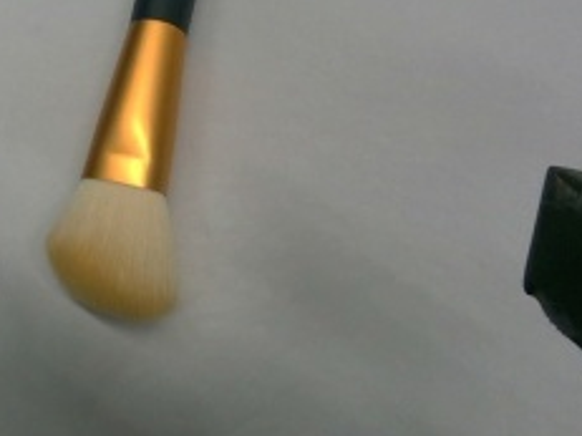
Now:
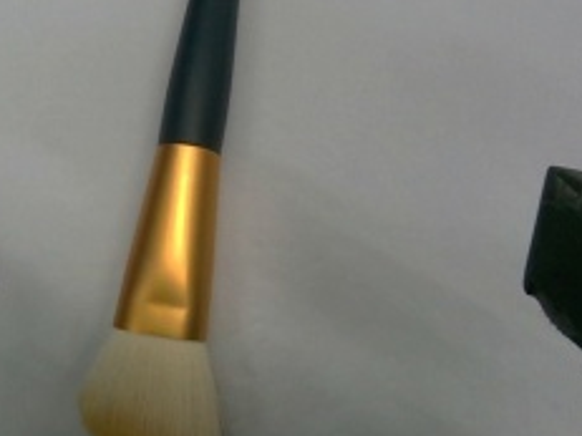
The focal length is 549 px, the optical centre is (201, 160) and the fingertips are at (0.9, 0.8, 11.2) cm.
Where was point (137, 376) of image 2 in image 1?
[104, 217]
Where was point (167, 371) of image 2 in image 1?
[129, 213]
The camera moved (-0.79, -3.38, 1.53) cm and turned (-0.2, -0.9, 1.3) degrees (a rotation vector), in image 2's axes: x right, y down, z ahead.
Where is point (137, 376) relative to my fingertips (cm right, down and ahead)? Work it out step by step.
In image 1: (104, 217)
Lens distortion: small
Corrected for the turn = (104, 217) rotated by (0.2, 0.9, -1.3) degrees = (114, 217)
Shift in y = 217 - 376 = -159 px
Pixels from centre = 217 - 160 = 57 px
Depth = (focal length * move down - pixels from centre * move ahead) / shift = (549 * (-3.38) - 57 * 1.53) / (-159) = (-1855.62 - 87.21) / (-159) = -1942.83 / (-159) = 12.2 cm
Right of the camera = (x - centre x) * depth / focal length = (137 - 201) * 12.2 / 549 = -1.4 cm
Down from the camera = (y - centre y) * depth / focal length = (376 - 160) * 12.2 / 549 = 4.8 cm
From the fingertips = (right, down, depth) - fingertips = (-1.4, 4.8, 12.2) - (0.9, 0.8, 11.2) = (-2.3, 4.0, 1.0) cm
If I closed now, would that point be between the fingertips? no
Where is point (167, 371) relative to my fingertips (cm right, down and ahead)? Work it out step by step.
In image 1: (129, 213)
Lens distortion: small
Corrected for the turn = (129, 213) rotated by (0.2, 0.9, -1.3) degrees = (139, 212)
Shift in y = 212 - 371 = -159 px
Pixels from centre = 212 - 160 = 52 px
Depth = (focal length * move down - pixels from centre * move ahead) / shift = (549 * (-3.38) - 52 * 1.53) / (-159) = (-1855.62 - 79.56) / (-159) = -1935.18 / (-159) = 12.2 cm
Right of the camera = (x - centre x) * depth / focal length = (167 - 201) * 12.2 / 549 = -0.8 cm
Down from the camera = (y - centre y) * depth / focal length = (371 - 160) * 12.2 / 549 = 4.7 cm
From the fingertips = (right, down, depth) - fingertips = (-0.8, 4.7, 12.2) - (0.9, 0.8, 11.2) = (-1.7, 3.9, 1.0) cm
If I closed now, would that point be between the fingertips? no
